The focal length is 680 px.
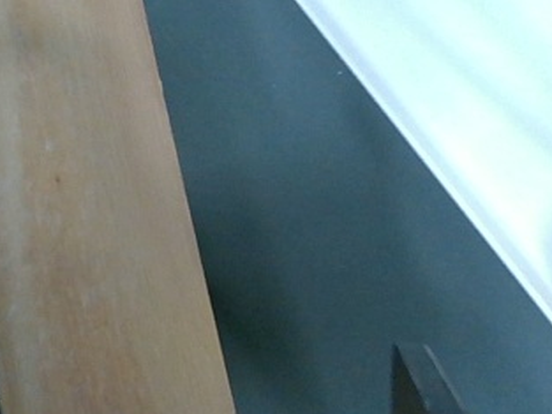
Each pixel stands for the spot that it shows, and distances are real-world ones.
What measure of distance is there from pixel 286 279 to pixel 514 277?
0.421ft

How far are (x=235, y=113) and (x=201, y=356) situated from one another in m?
0.22

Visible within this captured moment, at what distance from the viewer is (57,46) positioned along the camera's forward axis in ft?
0.63

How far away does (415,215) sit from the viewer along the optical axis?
353 millimetres

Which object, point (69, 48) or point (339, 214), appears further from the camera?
point (339, 214)

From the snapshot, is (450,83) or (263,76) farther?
(263,76)

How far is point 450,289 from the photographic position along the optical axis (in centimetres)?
35.1

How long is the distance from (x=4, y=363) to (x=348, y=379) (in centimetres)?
26.3

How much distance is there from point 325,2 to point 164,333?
8.69 inches

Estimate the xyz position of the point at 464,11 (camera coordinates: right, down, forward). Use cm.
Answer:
(8.8, -9.2, 31.6)

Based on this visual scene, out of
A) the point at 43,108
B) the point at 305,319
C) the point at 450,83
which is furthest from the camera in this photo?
the point at 305,319

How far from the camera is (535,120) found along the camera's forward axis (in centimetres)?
31.0

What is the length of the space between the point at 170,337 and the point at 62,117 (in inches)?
2.75

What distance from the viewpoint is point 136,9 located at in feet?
0.72

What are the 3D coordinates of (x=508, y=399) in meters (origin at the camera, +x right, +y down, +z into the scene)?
(0.110, 0.091, 0.346)

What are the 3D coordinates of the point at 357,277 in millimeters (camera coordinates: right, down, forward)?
(43, 37, 379)

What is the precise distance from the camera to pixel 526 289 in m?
0.32

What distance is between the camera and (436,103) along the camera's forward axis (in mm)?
333

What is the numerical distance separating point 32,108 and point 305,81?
0.699 feet

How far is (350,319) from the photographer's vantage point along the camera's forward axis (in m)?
0.39

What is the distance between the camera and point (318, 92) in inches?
14.56

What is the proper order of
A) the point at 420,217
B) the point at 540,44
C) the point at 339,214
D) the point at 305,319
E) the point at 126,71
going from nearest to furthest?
the point at 126,71, the point at 540,44, the point at 420,217, the point at 339,214, the point at 305,319
